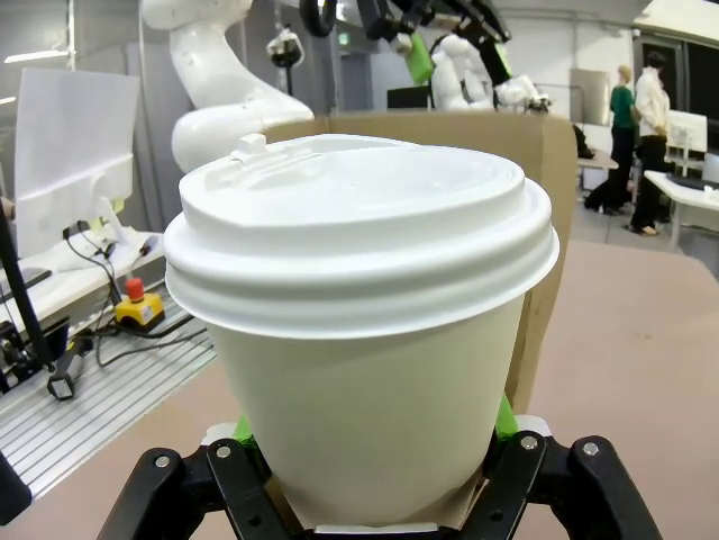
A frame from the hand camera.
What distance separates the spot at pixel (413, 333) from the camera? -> 66 mm
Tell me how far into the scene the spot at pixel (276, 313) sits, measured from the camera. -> 63 mm
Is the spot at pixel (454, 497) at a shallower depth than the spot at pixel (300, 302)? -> No
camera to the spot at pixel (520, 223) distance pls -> 67 mm
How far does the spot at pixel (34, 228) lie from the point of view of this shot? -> 619 mm
